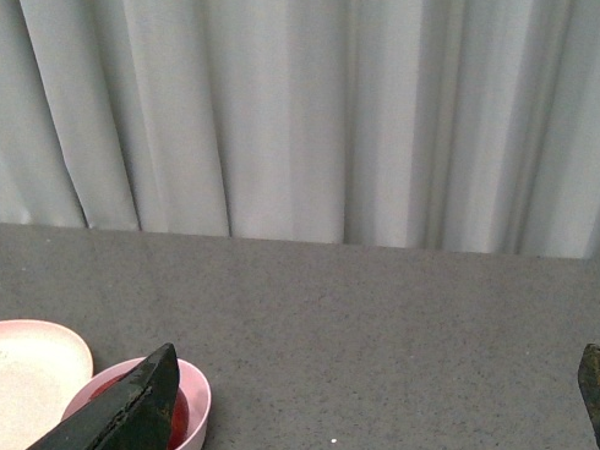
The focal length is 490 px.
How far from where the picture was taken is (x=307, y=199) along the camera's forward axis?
0.70 meters

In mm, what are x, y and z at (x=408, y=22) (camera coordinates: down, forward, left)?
(-238, 575, -128)

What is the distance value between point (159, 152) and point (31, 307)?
0.833 feet

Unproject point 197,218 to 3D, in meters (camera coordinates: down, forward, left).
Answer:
(-0.009, 0.740, 0.152)

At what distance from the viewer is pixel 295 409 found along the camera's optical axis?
448 millimetres

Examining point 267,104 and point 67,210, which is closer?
point 267,104

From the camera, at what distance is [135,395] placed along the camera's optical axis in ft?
0.27

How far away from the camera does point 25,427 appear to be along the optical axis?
17.65 inches

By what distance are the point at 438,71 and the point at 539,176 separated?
217 mm

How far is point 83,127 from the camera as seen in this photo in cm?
67.6

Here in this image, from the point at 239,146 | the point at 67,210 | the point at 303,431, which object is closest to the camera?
the point at 303,431

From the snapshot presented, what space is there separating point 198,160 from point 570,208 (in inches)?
20.51

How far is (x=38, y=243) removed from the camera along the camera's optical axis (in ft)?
2.46

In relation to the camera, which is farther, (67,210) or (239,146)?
(67,210)

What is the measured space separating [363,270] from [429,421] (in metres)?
0.26

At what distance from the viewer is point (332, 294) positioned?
1.996 feet

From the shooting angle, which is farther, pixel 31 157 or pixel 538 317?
pixel 31 157

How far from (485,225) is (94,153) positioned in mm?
562

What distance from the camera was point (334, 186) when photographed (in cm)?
69.1

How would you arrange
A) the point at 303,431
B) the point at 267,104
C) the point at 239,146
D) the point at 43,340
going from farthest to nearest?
the point at 239,146
the point at 267,104
the point at 43,340
the point at 303,431

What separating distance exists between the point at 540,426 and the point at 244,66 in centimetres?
52.0

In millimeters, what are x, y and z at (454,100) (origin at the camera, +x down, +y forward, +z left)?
(-167, 649, -208)

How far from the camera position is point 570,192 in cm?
65.2
